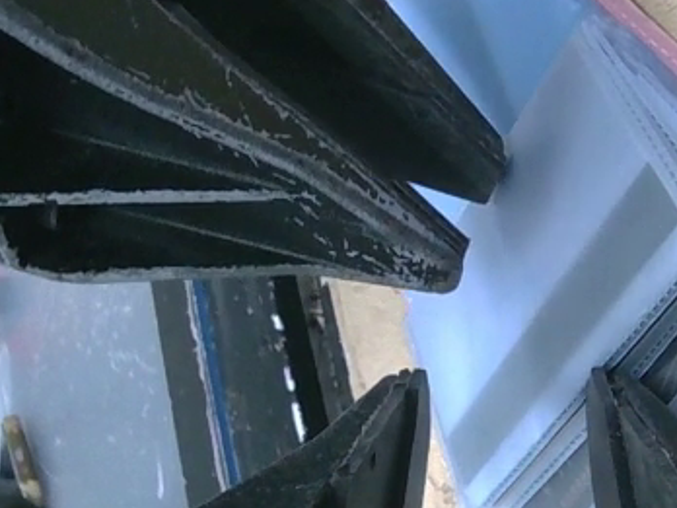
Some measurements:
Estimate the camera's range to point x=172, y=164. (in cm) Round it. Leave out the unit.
15
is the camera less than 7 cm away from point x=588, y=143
no
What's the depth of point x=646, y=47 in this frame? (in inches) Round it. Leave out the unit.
6
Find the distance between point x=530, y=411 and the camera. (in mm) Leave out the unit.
163
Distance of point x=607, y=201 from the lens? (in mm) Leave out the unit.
143
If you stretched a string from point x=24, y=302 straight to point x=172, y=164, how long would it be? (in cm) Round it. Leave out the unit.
54
